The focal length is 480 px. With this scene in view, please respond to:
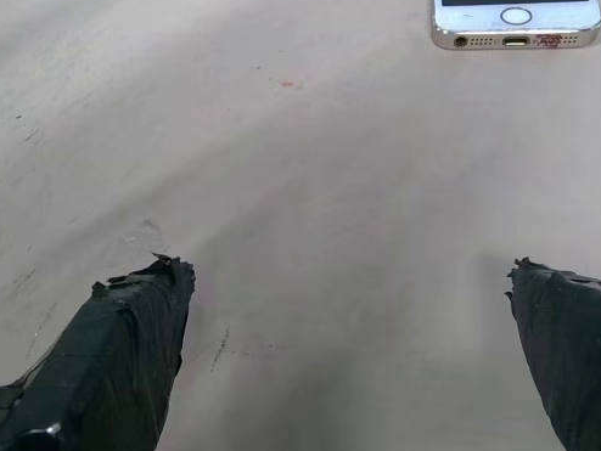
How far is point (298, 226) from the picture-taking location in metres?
0.136

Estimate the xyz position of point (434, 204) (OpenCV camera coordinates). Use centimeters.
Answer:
(3.7, -0.6, 13.3)

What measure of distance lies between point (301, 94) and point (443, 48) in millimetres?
54

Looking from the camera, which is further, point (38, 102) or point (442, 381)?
point (38, 102)

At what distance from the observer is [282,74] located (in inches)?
7.01

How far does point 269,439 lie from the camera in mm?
100

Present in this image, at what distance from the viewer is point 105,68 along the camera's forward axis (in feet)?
0.641

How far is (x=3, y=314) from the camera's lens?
13.1cm

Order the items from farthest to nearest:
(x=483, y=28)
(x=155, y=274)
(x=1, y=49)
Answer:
(x=1, y=49), (x=483, y=28), (x=155, y=274)

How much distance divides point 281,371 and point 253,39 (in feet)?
0.448

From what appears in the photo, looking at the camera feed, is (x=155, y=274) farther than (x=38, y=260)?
No

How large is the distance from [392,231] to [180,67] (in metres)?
0.112

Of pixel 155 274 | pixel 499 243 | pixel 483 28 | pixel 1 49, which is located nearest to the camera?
pixel 155 274

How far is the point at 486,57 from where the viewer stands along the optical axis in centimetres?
16.8

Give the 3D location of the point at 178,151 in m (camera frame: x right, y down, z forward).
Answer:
(-0.041, -0.025, 0.162)

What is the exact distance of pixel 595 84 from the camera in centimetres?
15.3

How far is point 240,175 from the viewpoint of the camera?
0.151 m

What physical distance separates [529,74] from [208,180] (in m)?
0.111

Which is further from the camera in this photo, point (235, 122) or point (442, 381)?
point (235, 122)

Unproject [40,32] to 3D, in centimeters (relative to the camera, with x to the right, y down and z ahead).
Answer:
(-11.8, -8.8, 21.9)

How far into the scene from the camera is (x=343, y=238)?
13.1 cm

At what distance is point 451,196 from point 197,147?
0.274 ft
